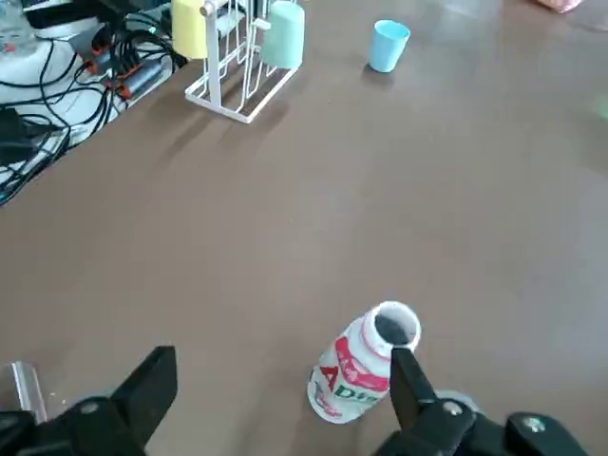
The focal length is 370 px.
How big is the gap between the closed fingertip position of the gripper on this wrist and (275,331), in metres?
0.294

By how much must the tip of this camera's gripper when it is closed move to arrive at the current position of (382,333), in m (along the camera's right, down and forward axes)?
(0.066, 0.025, 0.121)

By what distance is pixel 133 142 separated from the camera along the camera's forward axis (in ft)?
1.924

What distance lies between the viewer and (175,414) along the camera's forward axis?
0.374 metres

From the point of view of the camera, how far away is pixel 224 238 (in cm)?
50.6

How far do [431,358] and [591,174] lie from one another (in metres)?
0.552

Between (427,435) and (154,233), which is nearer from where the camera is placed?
(427,435)

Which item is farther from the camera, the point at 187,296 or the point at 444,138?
the point at 444,138

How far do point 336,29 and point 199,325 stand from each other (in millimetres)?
802

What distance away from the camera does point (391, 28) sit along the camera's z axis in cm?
78.7

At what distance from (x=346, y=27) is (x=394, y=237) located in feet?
2.118

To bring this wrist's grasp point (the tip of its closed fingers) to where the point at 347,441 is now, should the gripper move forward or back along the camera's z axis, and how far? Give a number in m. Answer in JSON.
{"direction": "forward", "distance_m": 0.227}

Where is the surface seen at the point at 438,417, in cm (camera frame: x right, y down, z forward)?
(3.4, 4.7, 9.3)

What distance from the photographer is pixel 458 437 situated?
85mm

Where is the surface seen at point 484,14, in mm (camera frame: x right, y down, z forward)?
(536, -657, 1098)

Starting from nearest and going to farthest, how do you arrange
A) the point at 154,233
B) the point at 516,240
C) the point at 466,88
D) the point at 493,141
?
the point at 154,233 < the point at 516,240 < the point at 493,141 < the point at 466,88

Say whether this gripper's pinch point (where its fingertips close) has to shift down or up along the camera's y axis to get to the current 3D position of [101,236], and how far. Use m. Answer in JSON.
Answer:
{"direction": "up", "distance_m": 0.047}

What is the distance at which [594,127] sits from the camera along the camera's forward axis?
812mm

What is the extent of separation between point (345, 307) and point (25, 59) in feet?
2.354

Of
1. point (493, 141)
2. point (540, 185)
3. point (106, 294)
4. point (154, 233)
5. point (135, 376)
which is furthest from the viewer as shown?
point (493, 141)

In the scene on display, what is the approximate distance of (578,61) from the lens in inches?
39.41

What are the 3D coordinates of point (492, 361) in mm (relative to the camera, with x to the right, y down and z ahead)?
(233, 160, 457)

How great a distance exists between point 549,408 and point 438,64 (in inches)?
29.91

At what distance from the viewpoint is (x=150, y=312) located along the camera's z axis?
43.2 centimetres

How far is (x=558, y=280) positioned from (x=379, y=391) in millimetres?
419

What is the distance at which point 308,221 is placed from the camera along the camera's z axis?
544 millimetres
